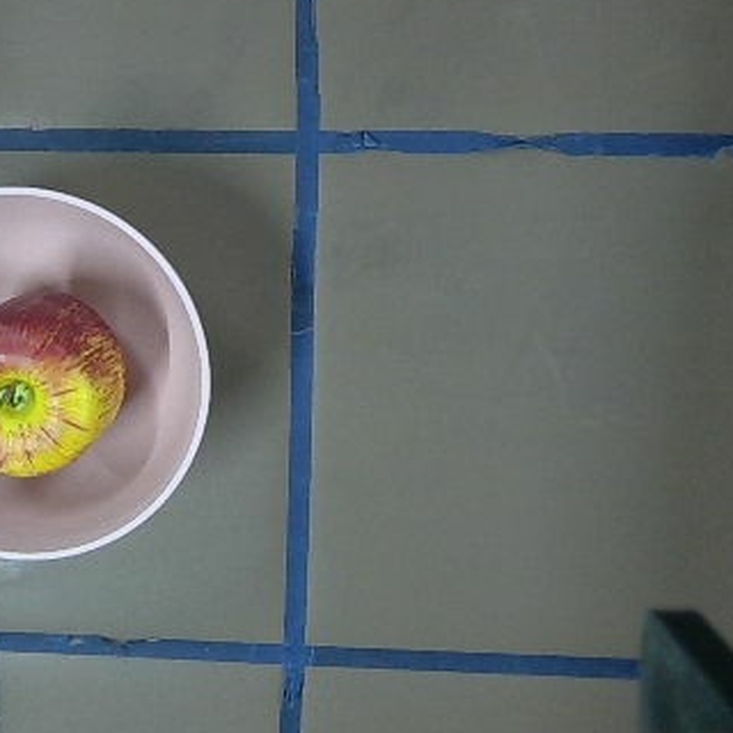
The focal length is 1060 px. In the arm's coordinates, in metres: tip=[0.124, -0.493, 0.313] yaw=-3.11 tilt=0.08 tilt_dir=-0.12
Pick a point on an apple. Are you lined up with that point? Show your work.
Apple: at (35, 372)
Spot straight below the gripper: (317, 331)
Offset right in the picture ≈ -0.109 m
Offset up in the picture ≈ -0.004 m
Picture right, in the arm's axes = (cos(yaw), sin(yaw)) = (cos(-3.11), sin(-3.11)) = (-1.000, -0.032)
Picture up, in the arm's axes = (-sin(yaw), cos(yaw)) = (0.032, -1.000)
Move = offset right × picture right + offset up × picture up = -0.109 × (-1.000, -0.032) + (-0.004) × (0.032, -1.000) = (0.109, 0.007) m
Goal = tip + move = (0.124, -0.493) + (0.109, 0.007) = (0.233, -0.486) m
Distance to move = √(0.109² + 0.007²) = 0.109 m
Lined up (within 0.02 m)? 0.109 ≥ 0.02, so no
